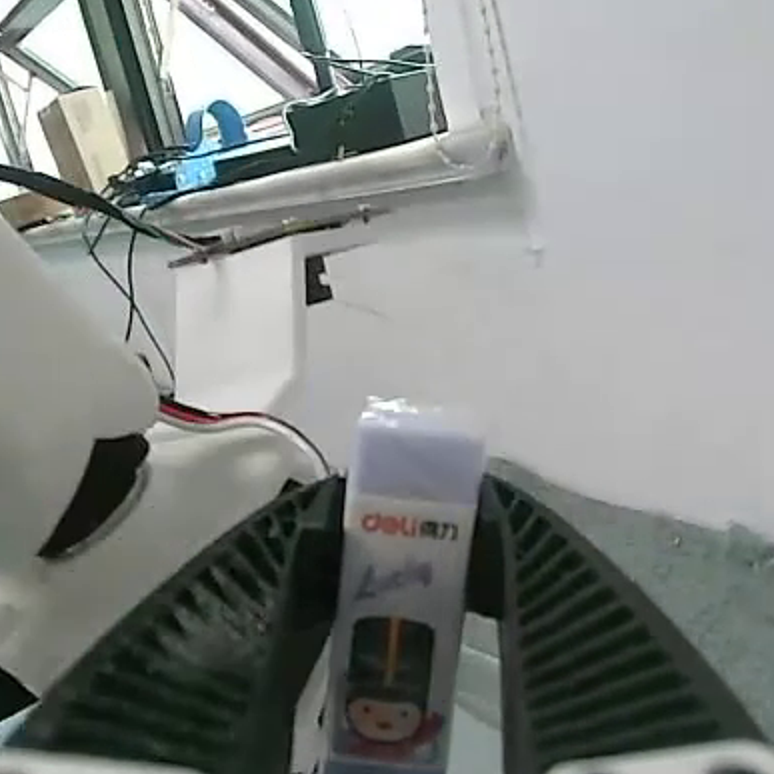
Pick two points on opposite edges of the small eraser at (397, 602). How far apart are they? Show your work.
Physical span ≈ 1.7 cm
Endpoints: (339, 595), (464, 611)
Span in the image = √((464 - 339)² + (611 - 595)²) = 126 px
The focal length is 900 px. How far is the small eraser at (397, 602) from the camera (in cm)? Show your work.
Depth = focal length × physical span / span in the image = 900 × 1.7 / 126 = 12.1 cm
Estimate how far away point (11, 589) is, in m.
0.184
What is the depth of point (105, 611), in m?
0.188
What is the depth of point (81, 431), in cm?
16.0
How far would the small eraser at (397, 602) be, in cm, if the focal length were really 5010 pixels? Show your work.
Depth = focal length × physical span / span in the image = 5010 × 1.7 / 126 = 67.6 cm
